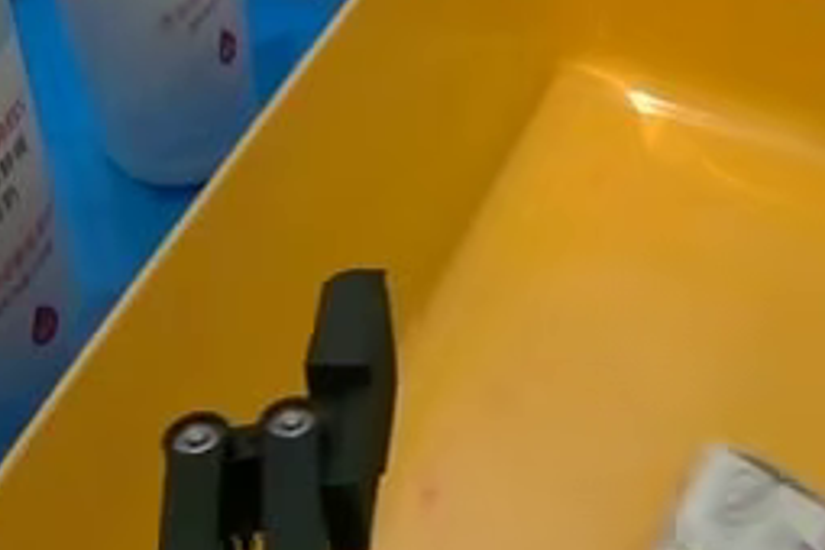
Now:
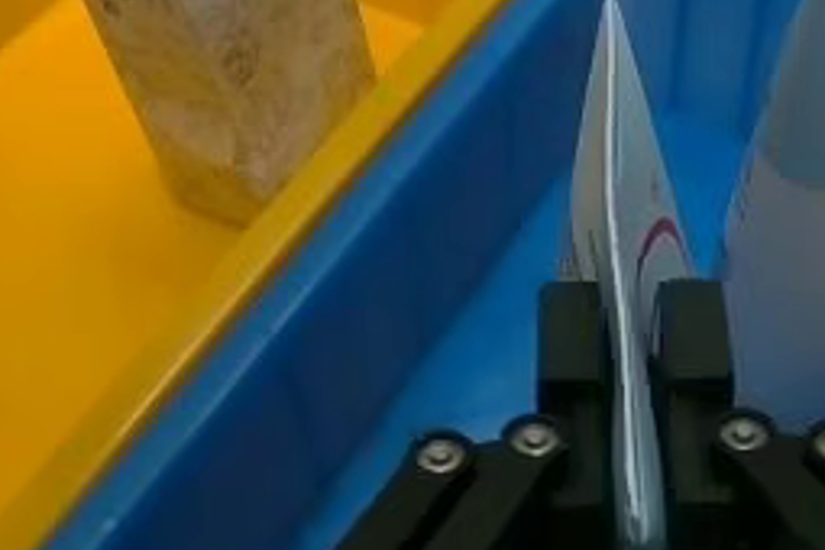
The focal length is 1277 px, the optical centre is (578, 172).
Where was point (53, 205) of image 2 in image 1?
out of view
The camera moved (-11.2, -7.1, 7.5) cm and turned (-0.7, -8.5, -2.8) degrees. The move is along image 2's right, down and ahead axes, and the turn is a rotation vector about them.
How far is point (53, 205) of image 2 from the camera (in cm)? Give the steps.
Same point in image 1: out of view, so can't triangulate
Depth by eye ≈ 35.8 cm
